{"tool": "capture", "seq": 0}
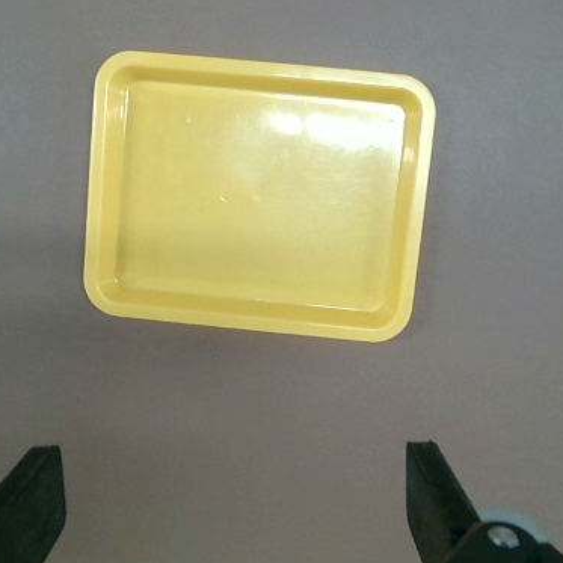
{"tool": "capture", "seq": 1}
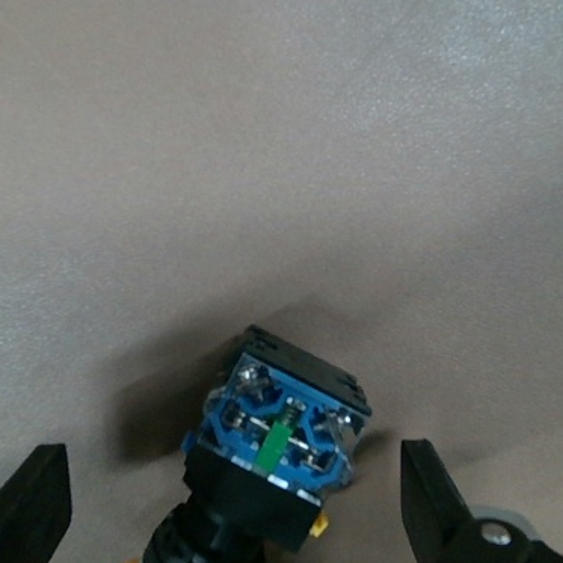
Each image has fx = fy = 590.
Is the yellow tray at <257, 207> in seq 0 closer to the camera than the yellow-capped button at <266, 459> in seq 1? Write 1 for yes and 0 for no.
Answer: 0
